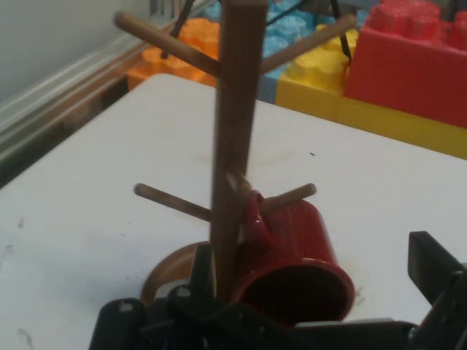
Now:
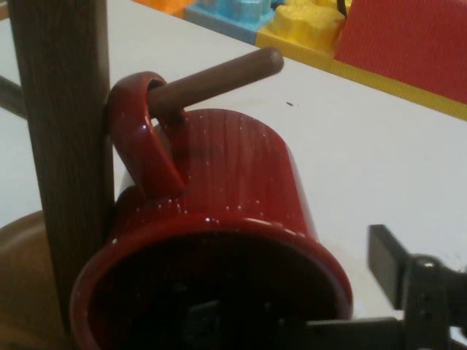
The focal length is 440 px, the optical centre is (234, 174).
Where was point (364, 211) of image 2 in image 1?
[369, 231]
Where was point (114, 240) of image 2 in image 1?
[253, 271]
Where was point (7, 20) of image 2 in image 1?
[108, 110]
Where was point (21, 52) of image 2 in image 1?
[216, 202]
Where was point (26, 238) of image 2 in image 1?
[174, 267]
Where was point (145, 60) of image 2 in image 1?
[208, 132]
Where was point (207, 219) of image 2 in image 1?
[291, 260]
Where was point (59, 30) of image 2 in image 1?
[231, 194]
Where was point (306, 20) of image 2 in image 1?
[317, 66]
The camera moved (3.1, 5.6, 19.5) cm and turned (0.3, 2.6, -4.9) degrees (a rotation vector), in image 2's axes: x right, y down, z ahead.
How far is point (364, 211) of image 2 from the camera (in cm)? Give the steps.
Same point in image 1: (369, 231)
Lens distortion: small
Corrected for the turn = (369, 231) rotated by (-0.3, -2.6, 4.9) degrees = (342, 243)
Disparity in y = 243 - 211 = 32 px
Pixels from centre = 243 - 174 = 69 px
Depth = (focal length * move down - pixels from centre * move ahead) / disparity = (440 * 5.6 - 69 * 19.5) / 32 = (2464 - 1345.5) / 32 = 1118.5 / 32 = 35.0 cm
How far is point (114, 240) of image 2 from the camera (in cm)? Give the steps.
Same point in image 1: (253, 271)
Lens distortion: small
Corrected for the turn = (253, 271) rotated by (-0.3, -2.6, 4.9) degrees = (225, 274)
Disparity in x = 225 - 114 = 111 px
Pixels from centre = 225 - 234 = -9 px
Depth = (focal length * move right - pixels from centre * move ahead) / disparity = (440 * 3.1 - (-9) * 19.5) / 111 = (1364 - (-175.5)) / 111 = 1539.5 / 111 = 13.9 cm
